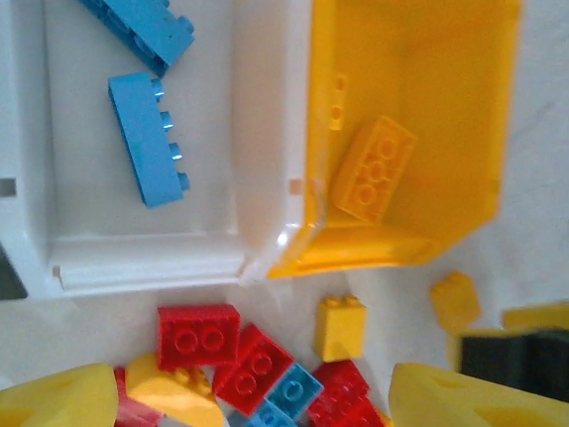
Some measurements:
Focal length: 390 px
Which is positioned farther from the gripper's fingertips, the white bin at (x=13, y=117) or the yellow-orange bin at (x=474, y=126)? the yellow-orange bin
From the camera's view, to reach the white bin at (x=13, y=117), which way must the yellow lego at (x=373, y=167) travel horizontally? left
Which is it for the white bin at (x=13, y=117) to reach the yellow lego at (x=373, y=167): farther from the camera, or closer to it? farther
